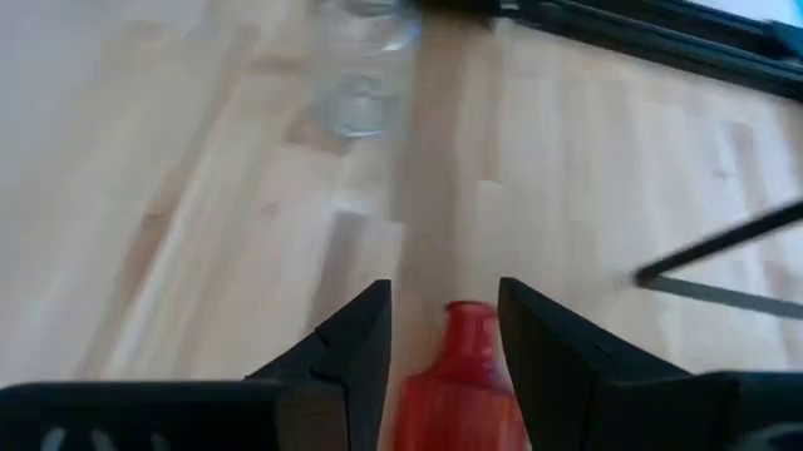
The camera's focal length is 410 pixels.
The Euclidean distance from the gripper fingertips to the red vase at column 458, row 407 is 5 in.
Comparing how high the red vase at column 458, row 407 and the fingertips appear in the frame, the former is lower.
